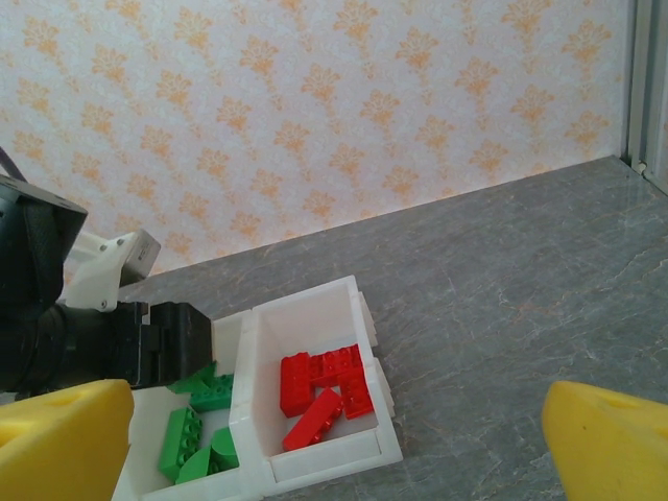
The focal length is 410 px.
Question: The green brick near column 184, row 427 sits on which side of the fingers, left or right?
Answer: left

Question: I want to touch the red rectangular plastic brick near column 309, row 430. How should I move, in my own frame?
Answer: left: 0.026 m; down: 0.231 m; forward: 0.184 m

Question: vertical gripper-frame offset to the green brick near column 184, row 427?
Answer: down: 0.271 m

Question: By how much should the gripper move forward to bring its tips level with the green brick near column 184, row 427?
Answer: about 0.220 m

